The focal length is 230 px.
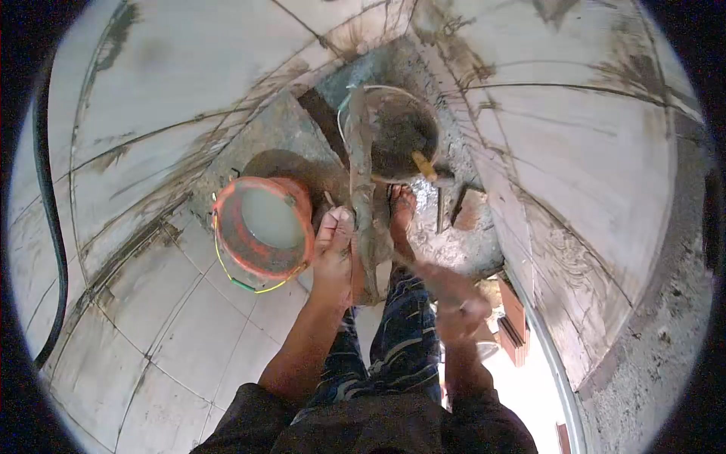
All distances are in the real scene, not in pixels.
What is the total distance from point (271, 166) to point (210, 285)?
0.50 m

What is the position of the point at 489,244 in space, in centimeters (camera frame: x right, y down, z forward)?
(58.6, 7.5, 99.3)

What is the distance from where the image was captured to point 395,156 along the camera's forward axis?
2.427ft

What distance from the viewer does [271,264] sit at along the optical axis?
0.63 meters

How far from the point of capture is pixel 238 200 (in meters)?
0.59

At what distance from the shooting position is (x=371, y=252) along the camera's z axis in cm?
29.2

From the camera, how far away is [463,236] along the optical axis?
3.315 ft

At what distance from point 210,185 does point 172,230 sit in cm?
25.2

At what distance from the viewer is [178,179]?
1.617 feet

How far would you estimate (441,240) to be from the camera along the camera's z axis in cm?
103.8

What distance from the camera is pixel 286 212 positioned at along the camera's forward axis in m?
0.61

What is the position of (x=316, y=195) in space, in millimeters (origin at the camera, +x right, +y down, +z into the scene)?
(-142, -93, 652)

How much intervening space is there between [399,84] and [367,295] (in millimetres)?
750

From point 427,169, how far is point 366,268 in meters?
0.42

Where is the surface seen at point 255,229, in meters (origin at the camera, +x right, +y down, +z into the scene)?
(-0.318, 0.003, 0.621)

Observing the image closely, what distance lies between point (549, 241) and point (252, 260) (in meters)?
0.79

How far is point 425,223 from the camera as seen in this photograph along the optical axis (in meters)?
1.00
